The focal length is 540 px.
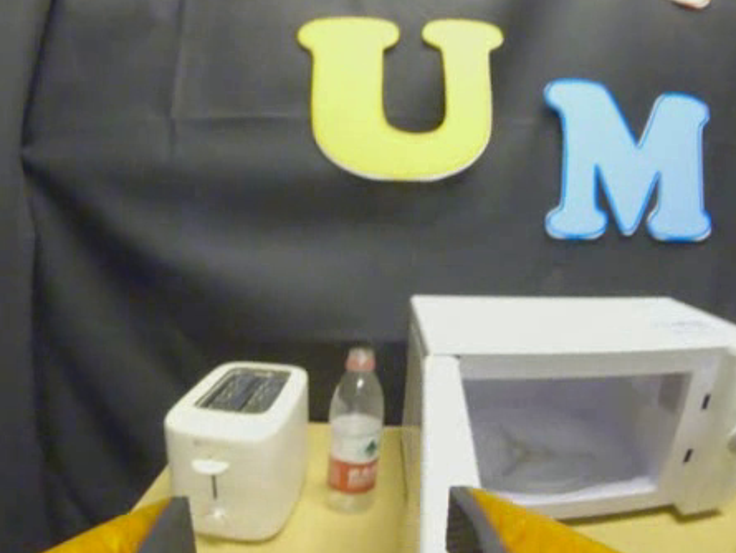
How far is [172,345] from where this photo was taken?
2.802ft

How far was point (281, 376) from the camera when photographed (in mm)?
644

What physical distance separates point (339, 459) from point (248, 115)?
0.606 meters

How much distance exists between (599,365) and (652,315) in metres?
0.213

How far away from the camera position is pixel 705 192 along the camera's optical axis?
0.881 metres

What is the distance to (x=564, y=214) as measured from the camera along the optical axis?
884 mm

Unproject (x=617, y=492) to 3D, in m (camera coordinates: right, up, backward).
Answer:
(0.334, -0.317, -0.585)

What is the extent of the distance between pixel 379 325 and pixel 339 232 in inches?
7.14

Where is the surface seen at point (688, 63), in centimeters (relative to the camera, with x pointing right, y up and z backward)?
(67.0, 48.5, -85.6)

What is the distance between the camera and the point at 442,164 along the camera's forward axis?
33.23 inches

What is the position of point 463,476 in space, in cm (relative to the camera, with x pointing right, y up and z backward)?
(5.9, -13.3, -29.0)

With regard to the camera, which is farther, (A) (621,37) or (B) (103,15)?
(A) (621,37)

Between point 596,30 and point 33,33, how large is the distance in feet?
3.381

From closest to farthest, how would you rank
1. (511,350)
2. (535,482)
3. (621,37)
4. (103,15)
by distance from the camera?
(511,350), (535,482), (103,15), (621,37)

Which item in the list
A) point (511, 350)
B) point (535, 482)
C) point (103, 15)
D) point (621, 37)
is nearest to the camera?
point (511, 350)

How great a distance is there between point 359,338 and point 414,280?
0.138 meters

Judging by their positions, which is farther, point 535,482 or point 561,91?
point 561,91

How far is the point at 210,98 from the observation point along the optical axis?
79.8 centimetres

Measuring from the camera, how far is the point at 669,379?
58.6 cm

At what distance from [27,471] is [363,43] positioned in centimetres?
104.8

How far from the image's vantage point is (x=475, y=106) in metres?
0.842

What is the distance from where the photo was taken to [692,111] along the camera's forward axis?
0.859 meters

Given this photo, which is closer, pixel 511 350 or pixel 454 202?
pixel 511 350
